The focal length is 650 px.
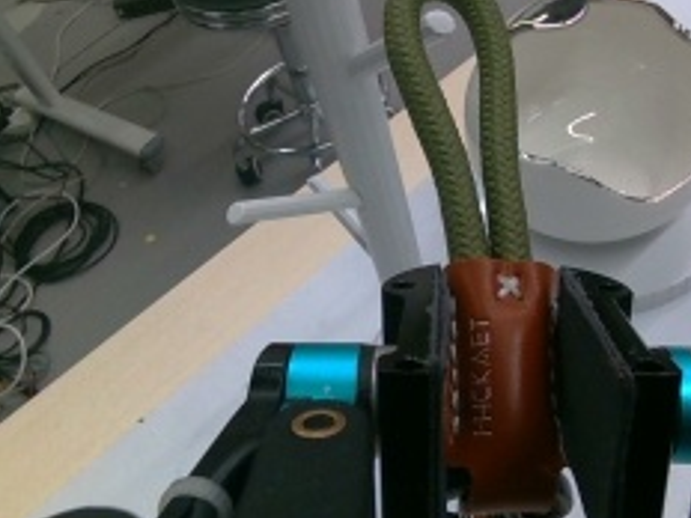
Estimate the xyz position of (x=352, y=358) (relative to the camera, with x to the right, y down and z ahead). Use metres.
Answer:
(0.001, 0.013, 0.088)

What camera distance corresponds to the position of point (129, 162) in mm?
1607

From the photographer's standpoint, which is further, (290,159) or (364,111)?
(290,159)

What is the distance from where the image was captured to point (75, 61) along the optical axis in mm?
1958

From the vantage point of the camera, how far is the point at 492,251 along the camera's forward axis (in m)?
0.111

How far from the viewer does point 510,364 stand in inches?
3.71

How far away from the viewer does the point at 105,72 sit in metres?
1.885

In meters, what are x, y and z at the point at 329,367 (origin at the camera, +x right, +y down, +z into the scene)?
(-0.002, 0.015, 0.087)

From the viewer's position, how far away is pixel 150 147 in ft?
5.038

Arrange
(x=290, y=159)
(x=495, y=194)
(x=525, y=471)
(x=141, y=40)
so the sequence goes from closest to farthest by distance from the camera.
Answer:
1. (x=525, y=471)
2. (x=495, y=194)
3. (x=290, y=159)
4. (x=141, y=40)

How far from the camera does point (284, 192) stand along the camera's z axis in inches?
55.58

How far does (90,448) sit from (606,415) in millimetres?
365

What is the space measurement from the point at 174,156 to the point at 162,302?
3.949 feet

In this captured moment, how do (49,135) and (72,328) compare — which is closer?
(72,328)

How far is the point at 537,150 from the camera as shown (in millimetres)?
362

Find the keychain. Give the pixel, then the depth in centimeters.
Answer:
(498, 382), 9.4 centimeters

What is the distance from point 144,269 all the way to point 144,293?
61 mm

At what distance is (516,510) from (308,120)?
4.426 feet
